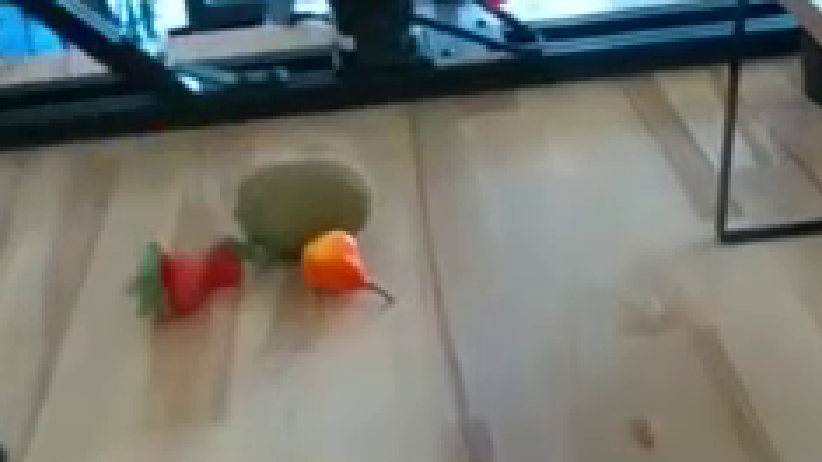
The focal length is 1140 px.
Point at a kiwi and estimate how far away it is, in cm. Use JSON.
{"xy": [306, 197], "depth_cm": 58.5}
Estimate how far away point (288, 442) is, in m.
0.48
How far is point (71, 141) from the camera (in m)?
0.77
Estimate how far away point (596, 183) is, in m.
0.64
